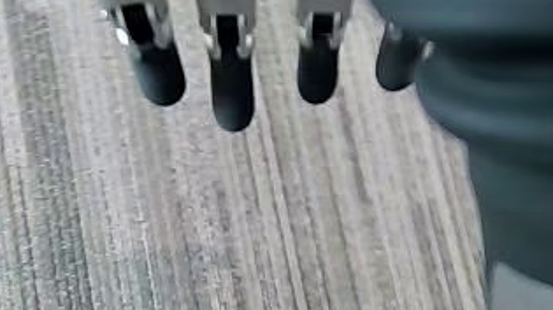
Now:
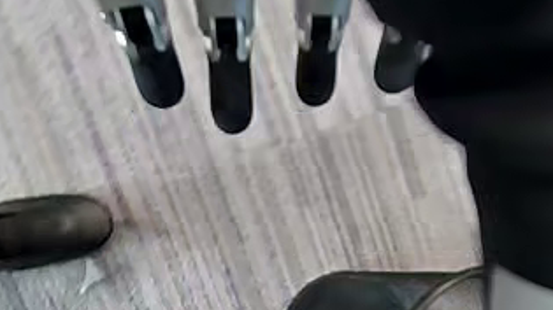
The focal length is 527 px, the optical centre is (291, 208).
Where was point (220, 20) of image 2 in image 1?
on the gripper
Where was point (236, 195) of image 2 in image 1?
out of view
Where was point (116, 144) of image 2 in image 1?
out of view
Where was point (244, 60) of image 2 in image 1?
on the gripper
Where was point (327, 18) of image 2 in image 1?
on the gripper
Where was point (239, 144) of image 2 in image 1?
out of view
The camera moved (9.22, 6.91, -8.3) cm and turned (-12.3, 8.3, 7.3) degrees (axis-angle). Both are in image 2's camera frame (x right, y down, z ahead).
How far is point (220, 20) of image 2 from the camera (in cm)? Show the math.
Same point in image 1: it moves with the camera, so can't triangulate
Estimated depth ≈ 14.1 cm
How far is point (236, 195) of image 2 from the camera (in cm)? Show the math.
Same point in image 1: out of view, so can't triangulate
Estimated depth ≈ 57.5 cm
